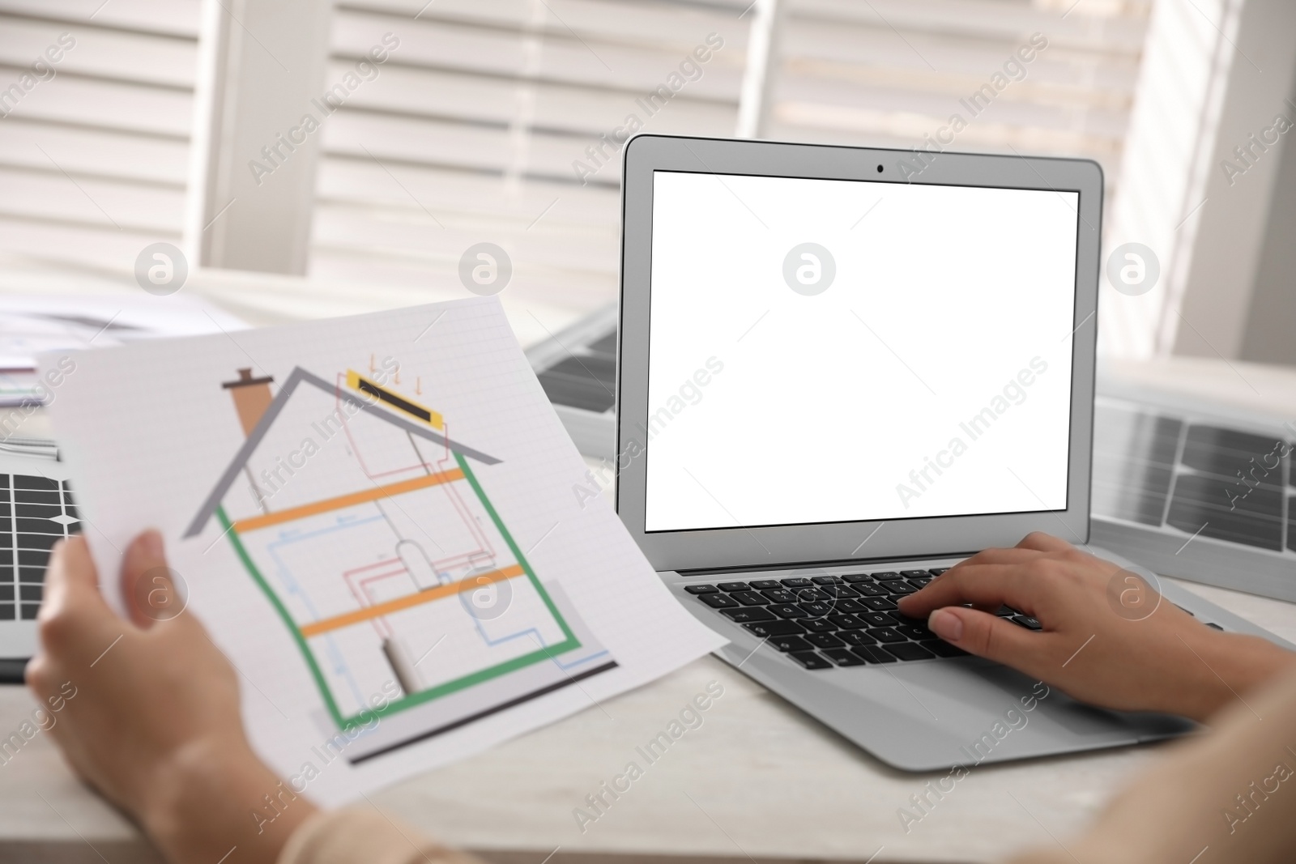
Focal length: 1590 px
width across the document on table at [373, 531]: 0.210 m
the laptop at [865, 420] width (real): 0.329 m
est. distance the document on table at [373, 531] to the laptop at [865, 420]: 0.288 m
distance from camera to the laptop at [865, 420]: 0.834 m
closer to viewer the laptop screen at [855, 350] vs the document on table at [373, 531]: the document on table
